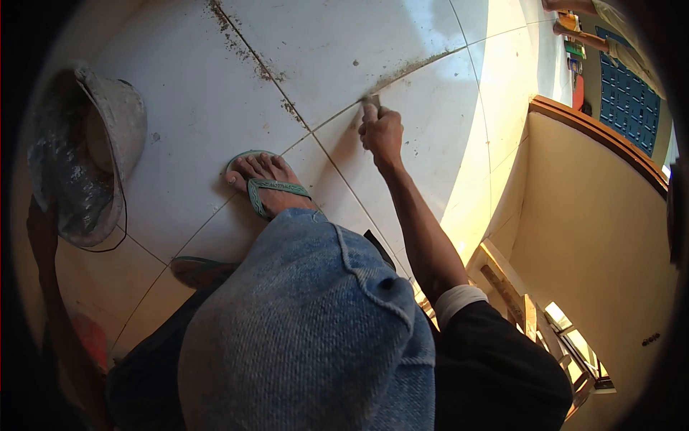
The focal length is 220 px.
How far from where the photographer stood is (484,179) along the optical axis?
2.432ft

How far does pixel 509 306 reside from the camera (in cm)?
100.3

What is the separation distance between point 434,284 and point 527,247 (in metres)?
1.823

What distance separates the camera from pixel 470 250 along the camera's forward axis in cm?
100.6

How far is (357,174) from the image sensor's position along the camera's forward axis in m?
0.518

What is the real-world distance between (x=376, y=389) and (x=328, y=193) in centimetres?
47.4

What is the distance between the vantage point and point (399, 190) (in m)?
0.361

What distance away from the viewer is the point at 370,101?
1.331ft

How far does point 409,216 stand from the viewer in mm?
356

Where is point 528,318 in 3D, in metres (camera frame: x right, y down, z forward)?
(0.834, 0.484, 0.676)

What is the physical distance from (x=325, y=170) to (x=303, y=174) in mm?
48

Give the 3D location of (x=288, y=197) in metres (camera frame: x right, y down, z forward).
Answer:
(-0.115, -0.031, 0.411)

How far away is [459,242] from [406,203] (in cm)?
71.4

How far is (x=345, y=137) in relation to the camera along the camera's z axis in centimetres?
45.1

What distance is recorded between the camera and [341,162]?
1.576 ft

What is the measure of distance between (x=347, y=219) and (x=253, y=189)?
26.2 centimetres

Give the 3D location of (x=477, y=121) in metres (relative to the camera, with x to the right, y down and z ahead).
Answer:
(0.409, -0.292, 0.570)
